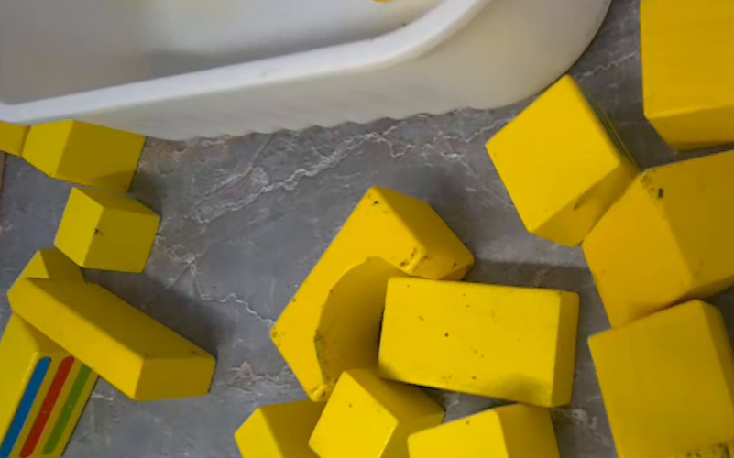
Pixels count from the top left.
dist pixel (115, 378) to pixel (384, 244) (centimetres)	12.8
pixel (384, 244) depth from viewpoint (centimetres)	18.5
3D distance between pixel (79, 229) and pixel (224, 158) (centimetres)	6.5
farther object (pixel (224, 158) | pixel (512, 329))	pixel (224, 158)
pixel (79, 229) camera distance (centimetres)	29.5
